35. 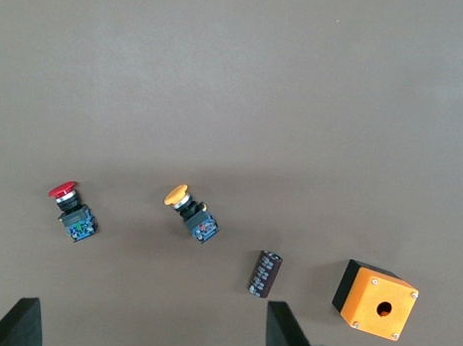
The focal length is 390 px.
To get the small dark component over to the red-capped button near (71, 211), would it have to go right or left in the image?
left
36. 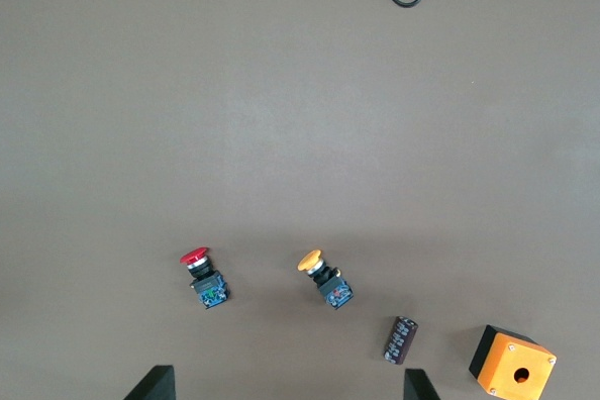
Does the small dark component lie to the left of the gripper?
No
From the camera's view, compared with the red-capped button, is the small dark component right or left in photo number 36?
right
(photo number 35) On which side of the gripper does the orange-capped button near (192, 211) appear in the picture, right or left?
right
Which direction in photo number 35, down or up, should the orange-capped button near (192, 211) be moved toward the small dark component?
down
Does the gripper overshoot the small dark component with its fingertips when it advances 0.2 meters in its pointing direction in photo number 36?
No
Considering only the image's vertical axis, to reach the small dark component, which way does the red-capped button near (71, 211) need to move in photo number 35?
down
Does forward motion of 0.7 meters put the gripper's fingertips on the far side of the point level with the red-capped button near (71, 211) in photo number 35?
Yes
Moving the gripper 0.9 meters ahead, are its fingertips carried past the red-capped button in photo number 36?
Yes
